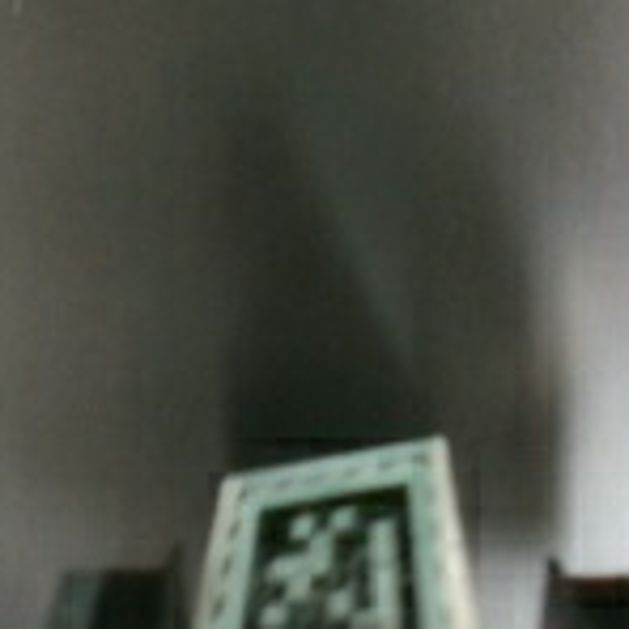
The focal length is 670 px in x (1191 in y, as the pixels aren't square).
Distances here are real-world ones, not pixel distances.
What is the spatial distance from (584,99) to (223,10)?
4.5cm

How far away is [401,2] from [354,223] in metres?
0.02

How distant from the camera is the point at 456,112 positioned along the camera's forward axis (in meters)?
0.08

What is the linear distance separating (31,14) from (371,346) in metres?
0.05

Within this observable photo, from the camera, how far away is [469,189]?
8.5 cm

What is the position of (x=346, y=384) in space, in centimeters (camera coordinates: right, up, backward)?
(0.4, -0.5, -9.2)

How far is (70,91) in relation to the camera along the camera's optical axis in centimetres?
8.6

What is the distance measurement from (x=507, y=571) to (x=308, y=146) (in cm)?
4.4

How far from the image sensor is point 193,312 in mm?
91

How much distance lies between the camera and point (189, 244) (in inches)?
3.52

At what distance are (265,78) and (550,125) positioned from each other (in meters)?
0.04

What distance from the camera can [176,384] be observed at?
0.09 meters

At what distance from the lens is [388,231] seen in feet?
0.29

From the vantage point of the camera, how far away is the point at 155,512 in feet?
0.32

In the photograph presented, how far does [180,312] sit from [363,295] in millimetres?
25

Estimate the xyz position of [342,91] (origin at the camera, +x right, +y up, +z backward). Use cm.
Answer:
(0.3, 1.6, -8.4)

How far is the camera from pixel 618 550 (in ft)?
0.31

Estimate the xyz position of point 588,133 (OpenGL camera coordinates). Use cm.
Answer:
(3.4, 1.3, -8.3)
